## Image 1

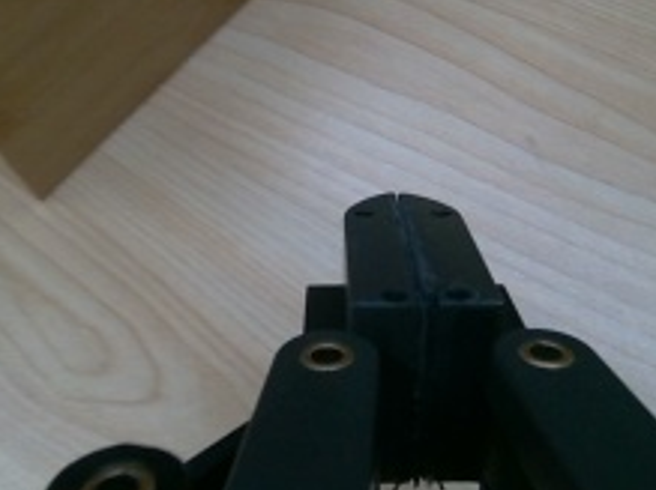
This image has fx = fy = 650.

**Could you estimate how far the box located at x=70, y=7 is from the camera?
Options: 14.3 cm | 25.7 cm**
14.3 cm

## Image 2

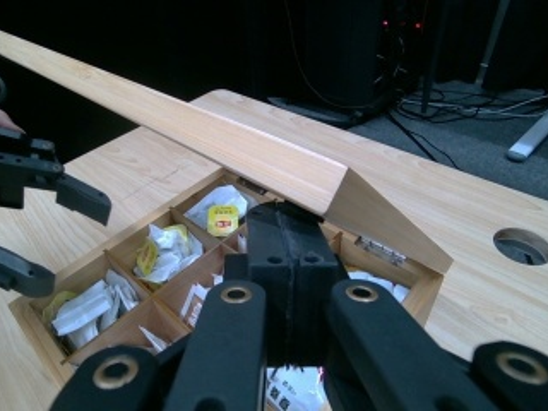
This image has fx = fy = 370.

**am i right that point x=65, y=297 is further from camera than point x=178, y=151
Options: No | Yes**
No

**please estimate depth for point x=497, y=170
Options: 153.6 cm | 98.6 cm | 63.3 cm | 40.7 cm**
153.6 cm

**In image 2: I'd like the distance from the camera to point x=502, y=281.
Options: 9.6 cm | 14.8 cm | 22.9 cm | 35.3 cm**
35.3 cm

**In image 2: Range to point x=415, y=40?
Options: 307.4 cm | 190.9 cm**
190.9 cm

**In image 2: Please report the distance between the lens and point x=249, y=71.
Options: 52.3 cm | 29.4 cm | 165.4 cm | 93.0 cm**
165.4 cm

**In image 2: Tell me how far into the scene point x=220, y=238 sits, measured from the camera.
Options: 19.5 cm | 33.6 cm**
33.6 cm

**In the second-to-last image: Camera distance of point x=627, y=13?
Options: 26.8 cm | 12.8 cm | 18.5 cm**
18.5 cm

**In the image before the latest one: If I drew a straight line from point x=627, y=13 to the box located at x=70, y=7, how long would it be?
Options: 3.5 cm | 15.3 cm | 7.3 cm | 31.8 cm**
15.3 cm

